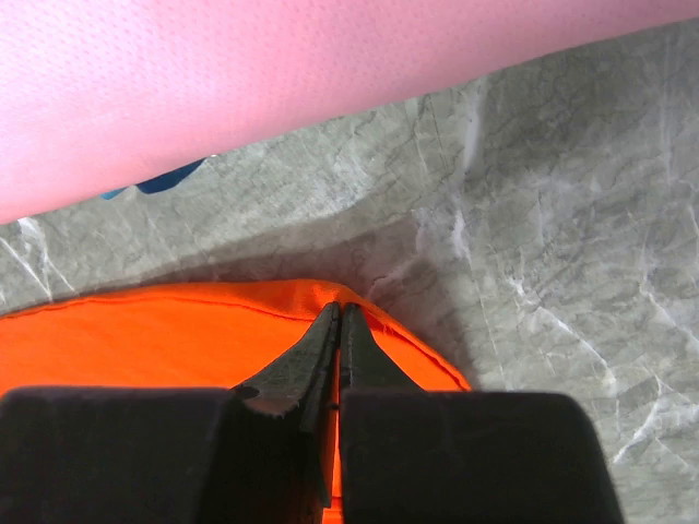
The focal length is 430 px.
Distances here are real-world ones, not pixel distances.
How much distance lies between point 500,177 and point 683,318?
0.096 m

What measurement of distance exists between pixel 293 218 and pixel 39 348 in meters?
0.212

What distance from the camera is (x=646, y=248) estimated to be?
157 millimetres

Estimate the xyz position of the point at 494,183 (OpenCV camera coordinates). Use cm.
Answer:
(4.9, -2.8, 15.5)

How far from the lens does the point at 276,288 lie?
0.660 ft

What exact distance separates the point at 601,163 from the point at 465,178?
0.146ft

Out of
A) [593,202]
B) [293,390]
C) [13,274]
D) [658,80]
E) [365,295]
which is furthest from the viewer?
[13,274]

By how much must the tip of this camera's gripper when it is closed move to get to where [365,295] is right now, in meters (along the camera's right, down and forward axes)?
(0.009, -0.002, 0.049)

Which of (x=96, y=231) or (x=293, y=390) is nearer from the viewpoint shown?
(x=293, y=390)

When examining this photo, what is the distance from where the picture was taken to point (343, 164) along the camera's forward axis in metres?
0.163

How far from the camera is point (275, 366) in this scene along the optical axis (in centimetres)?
9.1

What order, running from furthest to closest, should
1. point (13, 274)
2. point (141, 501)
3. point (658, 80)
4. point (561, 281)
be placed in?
1. point (13, 274)
2. point (561, 281)
3. point (658, 80)
4. point (141, 501)

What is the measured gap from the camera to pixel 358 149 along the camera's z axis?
159 mm

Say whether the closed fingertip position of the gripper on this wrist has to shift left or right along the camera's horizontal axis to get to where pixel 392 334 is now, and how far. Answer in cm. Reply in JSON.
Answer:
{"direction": "right", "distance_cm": 2.1}

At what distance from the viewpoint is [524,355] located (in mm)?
198

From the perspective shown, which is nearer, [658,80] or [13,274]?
[658,80]

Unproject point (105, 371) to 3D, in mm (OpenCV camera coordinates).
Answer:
(-157, 69, 263)

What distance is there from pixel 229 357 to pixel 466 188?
153 mm

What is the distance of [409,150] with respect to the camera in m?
0.155

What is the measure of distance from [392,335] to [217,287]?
8.8 centimetres

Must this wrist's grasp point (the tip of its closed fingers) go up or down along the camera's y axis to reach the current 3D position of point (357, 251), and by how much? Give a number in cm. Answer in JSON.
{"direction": "up", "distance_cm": 2.2}

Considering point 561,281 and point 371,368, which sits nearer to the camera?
point 371,368

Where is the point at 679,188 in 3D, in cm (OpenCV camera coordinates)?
(10.8, -2.4, 14.2)

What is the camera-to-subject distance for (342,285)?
0.643 ft

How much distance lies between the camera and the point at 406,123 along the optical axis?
0.491ft

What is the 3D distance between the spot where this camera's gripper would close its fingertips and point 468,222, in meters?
0.060

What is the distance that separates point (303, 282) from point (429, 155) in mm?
82
